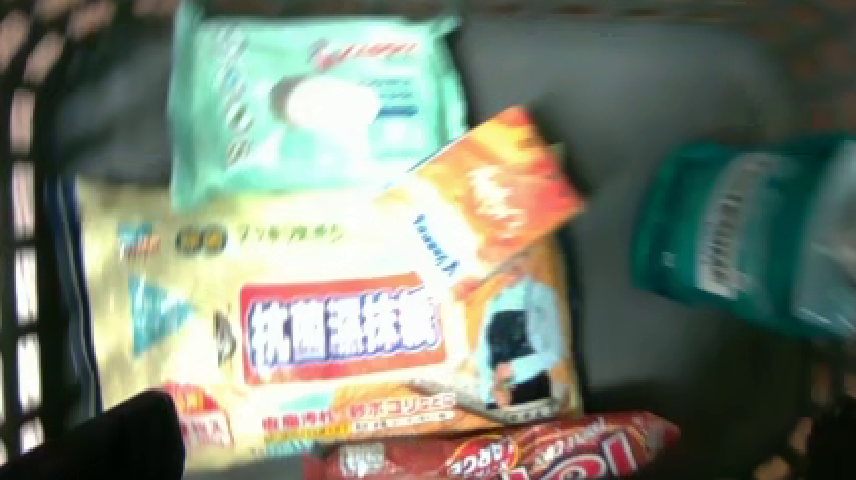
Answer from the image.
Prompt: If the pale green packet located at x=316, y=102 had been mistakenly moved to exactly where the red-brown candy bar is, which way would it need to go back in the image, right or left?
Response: left

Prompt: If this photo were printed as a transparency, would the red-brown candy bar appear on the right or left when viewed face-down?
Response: left

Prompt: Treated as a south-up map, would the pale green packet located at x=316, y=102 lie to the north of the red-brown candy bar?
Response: no

